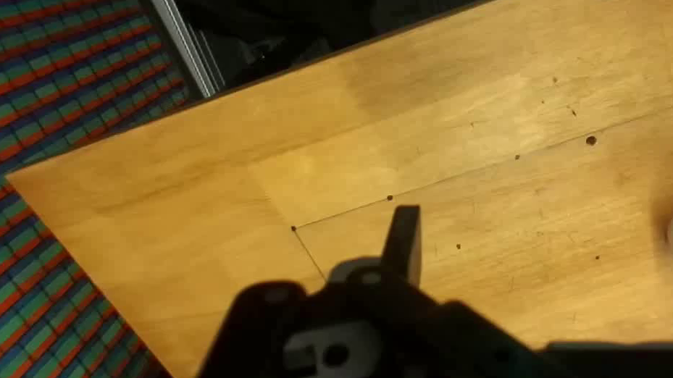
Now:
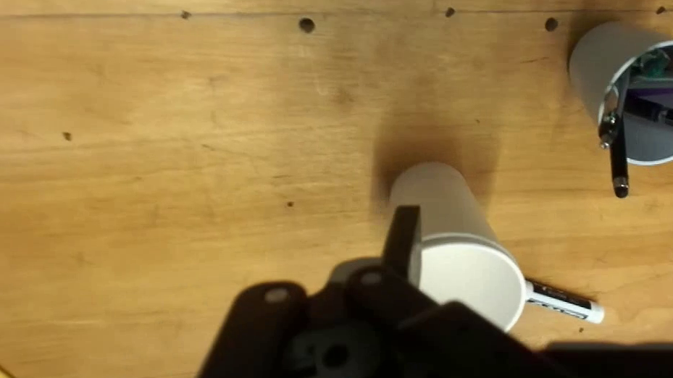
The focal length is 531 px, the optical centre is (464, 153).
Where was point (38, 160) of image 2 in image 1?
[443, 264]
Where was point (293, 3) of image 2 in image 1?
[580, 130]
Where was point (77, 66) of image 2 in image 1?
[459, 204]
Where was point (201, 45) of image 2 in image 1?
[528, 172]
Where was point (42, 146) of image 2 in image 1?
[444, 255]
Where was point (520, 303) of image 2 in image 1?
out of view
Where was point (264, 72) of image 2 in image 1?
[568, 176]
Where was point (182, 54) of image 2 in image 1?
[517, 180]
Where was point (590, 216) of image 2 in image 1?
out of view
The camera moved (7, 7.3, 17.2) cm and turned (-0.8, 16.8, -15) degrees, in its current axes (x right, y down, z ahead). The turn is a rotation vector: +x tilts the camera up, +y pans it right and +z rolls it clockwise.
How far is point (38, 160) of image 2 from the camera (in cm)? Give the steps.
Match in image 1: (443, 264)
Lens distortion: small
Without the rotation = (443, 264) rotated by (0.8, -16.8, 15) degrees = (253, 232)
Disparity in x = 253 - 38 = 215 px
Pixels from centre = 253 - 464 = -211 px
Depth = (focal length * move right - pixels from centre * move ahead) / disparity = (531 * 7 - (-211) * 17.2) / 215 = (3717 - (-3629.2)) / 215 = 7346.2 / 215 = 34.2 cm
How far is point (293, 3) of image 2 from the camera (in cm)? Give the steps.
Match in image 1: (580, 130)
Lens distortion: small
Without the rotation = (580, 130) rotated by (0.8, -16.8, 15) degrees = (427, 133)
Disparity in x = 427 - 293 = 134 px
Pixels from centre = 427 - 464 = -37 px
Depth = (focal length * move right - pixels from centre * move ahead) / disparity = (531 * 7 - (-37) * 17.2) / 134 = (3717 - (-636.4)) / 134 = 4353.4 / 134 = 32.5 cm
